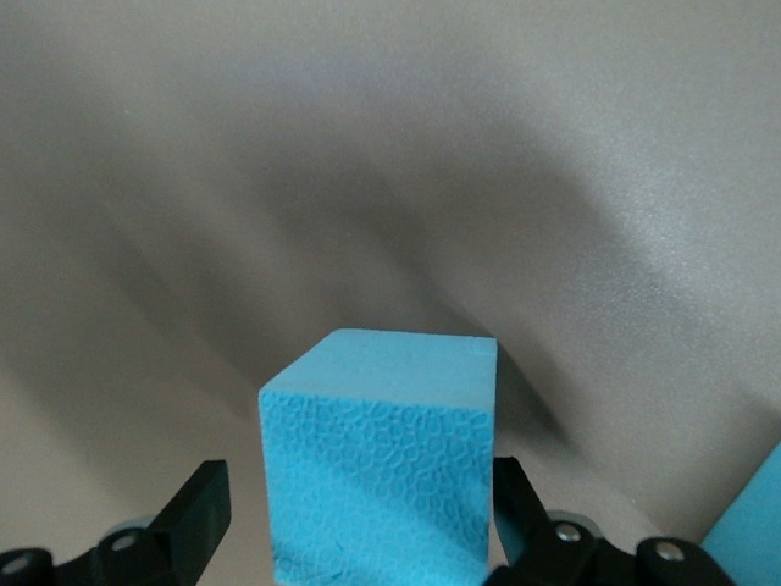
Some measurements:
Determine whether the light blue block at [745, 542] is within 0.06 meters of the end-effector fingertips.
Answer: no
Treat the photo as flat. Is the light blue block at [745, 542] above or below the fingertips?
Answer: below
